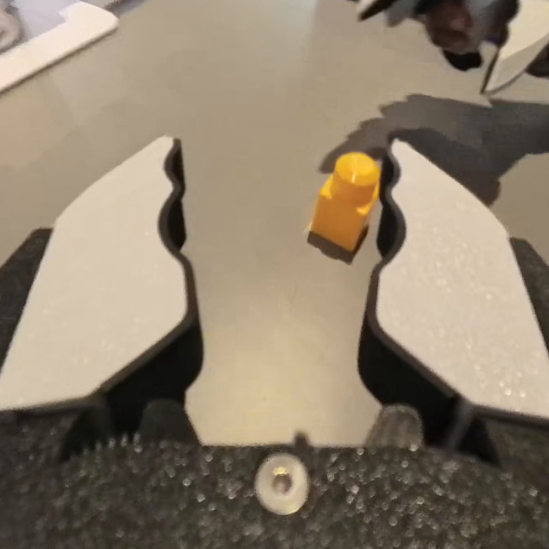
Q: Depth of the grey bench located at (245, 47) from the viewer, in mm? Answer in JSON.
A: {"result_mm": 413}
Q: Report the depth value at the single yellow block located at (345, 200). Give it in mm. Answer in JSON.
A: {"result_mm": 261}
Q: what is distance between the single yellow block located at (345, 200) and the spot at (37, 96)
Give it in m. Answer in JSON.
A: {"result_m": 0.268}
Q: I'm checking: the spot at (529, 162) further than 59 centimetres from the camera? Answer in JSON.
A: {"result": false}
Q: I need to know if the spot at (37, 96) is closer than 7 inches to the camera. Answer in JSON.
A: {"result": false}
